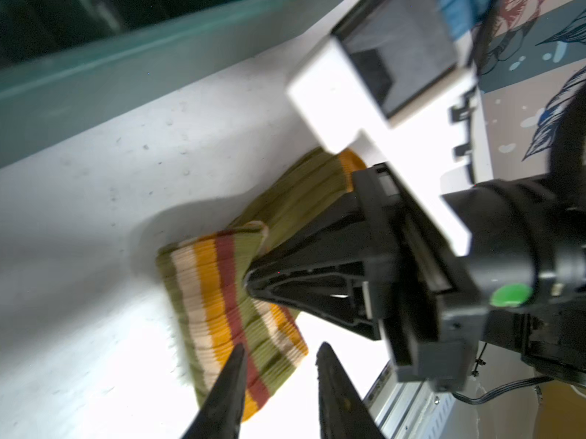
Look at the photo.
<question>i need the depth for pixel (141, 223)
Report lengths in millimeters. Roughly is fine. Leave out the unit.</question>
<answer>128</answer>
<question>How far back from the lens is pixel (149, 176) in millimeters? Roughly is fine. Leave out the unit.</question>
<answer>129</answer>
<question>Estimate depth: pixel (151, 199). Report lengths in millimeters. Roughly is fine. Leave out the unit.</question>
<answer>130</answer>
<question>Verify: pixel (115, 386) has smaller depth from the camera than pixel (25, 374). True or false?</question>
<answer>false</answer>
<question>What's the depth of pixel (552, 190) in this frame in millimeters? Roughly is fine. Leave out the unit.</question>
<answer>114</answer>
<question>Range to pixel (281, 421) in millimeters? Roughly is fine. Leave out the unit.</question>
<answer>190</answer>
